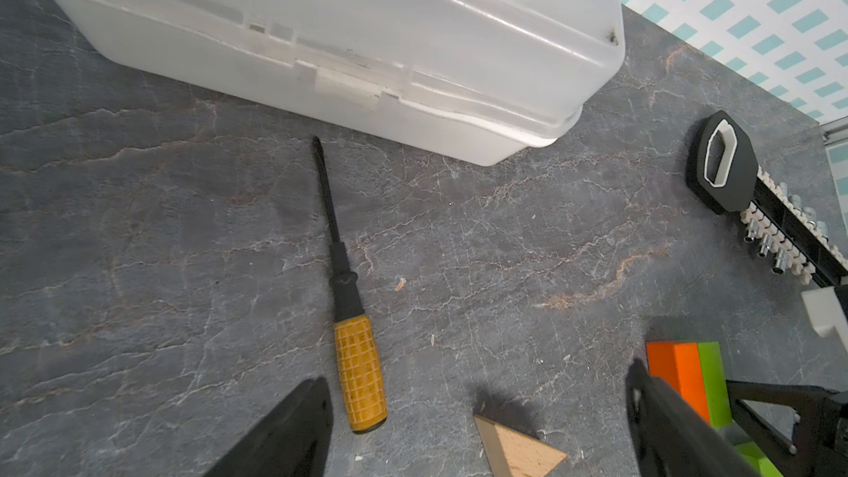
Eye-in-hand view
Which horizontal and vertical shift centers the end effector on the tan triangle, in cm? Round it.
3 cm to the right; 14 cm down.
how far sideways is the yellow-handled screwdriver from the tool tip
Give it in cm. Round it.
7 cm to the left.
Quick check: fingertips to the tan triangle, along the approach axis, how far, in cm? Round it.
7 cm.
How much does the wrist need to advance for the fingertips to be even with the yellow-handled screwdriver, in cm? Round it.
10 cm.
